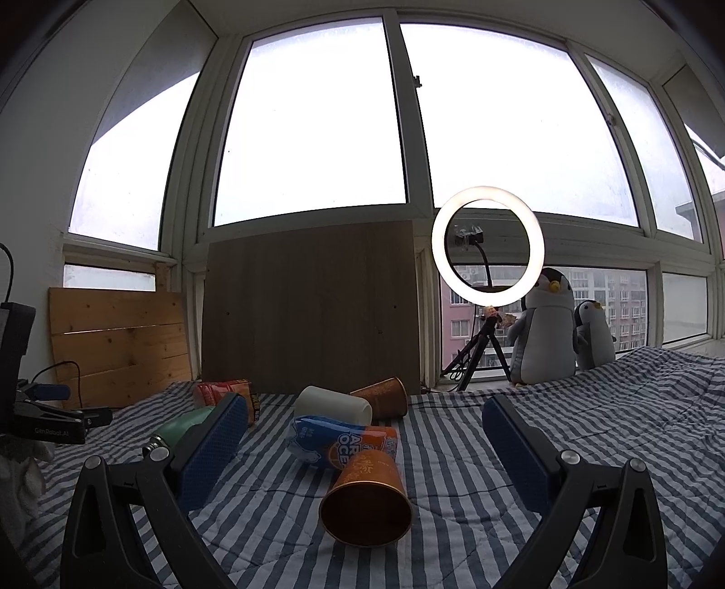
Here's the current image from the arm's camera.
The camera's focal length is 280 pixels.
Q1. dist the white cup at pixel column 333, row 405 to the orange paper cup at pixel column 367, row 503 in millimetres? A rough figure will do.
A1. roughly 185 mm

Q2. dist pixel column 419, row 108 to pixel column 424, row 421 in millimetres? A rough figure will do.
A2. roughly 822 mm

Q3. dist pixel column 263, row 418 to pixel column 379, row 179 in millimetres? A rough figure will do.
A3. roughly 637 mm

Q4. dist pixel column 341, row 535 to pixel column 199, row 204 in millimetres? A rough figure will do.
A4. roughly 906 mm

